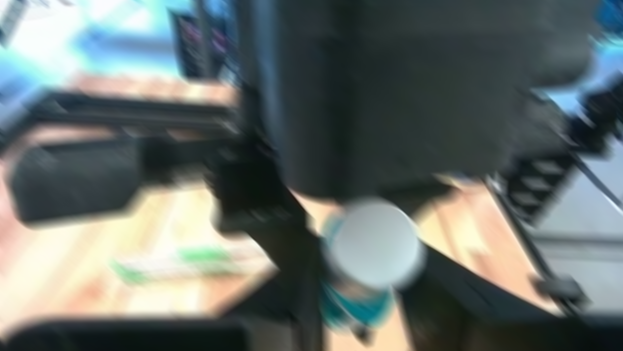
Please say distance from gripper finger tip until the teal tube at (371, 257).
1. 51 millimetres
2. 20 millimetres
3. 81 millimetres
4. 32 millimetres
4. 32 millimetres
